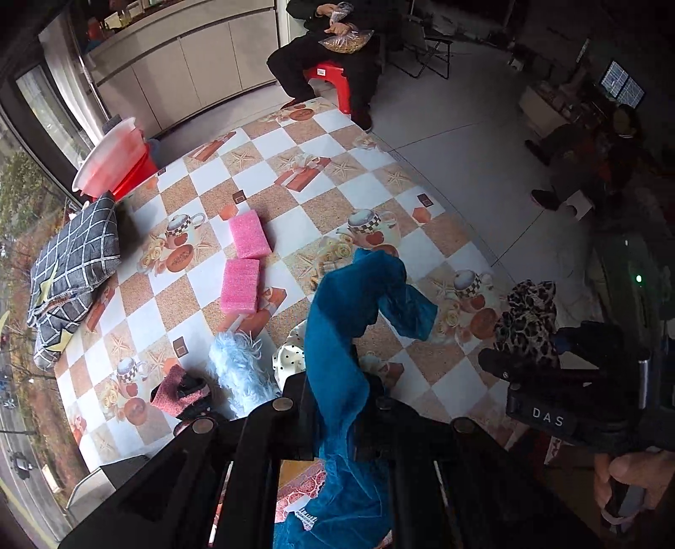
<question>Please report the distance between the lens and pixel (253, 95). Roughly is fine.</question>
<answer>About 132 cm</answer>
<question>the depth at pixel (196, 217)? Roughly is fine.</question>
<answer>About 37 cm</answer>
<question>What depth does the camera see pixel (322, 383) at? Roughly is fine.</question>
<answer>About 7 cm</answer>
